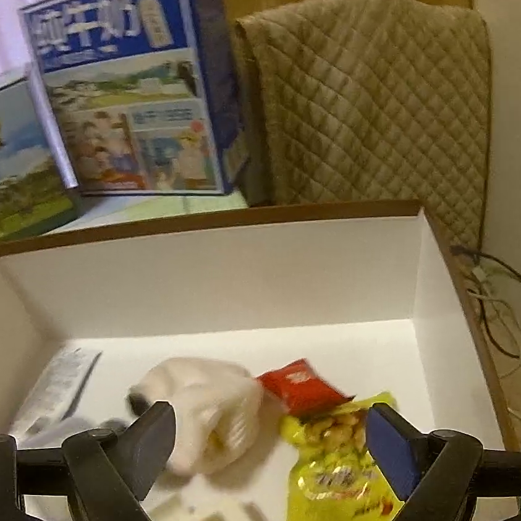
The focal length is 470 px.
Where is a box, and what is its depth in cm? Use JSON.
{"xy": [133, 55], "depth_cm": 43.8}
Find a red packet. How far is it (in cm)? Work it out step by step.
Location: (297, 385)
Opposite edges: (287, 411), (316, 373)
Size in pixels = sqrt((316 - 287)^2 + (411 - 373)^2) = 48 px
True size ≈ 3.3 cm
Depth = focal length * true size / size in pixels = 470 * 3.3 / 48 = 32.3 cm
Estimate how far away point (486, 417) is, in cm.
19.7
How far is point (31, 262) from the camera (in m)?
0.34
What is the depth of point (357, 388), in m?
0.34
